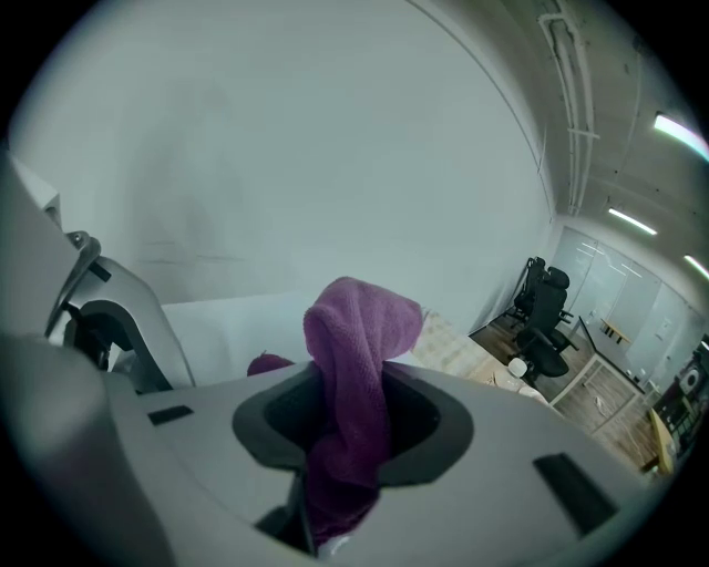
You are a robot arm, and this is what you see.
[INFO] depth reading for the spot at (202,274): 362 mm
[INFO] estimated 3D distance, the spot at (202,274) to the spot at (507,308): 3985 mm
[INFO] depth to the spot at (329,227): 480 mm
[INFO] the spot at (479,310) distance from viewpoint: 1514 mm
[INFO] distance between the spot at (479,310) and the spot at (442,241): 1277 mm
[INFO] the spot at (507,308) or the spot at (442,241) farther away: the spot at (507,308)
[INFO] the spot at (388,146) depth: 438 mm
